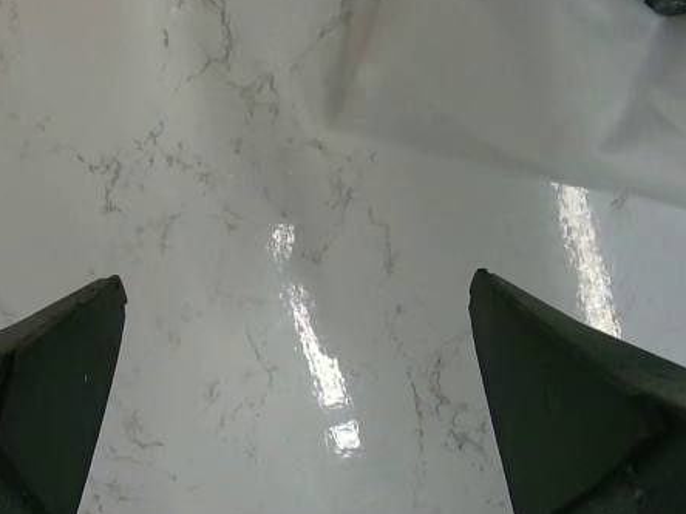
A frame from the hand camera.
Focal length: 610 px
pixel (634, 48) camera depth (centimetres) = 22
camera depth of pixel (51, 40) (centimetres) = 25
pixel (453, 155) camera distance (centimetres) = 26
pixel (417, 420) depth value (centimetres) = 28
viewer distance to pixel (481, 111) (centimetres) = 22
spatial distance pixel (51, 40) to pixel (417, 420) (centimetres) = 23
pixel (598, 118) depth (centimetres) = 22
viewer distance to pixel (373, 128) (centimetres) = 25
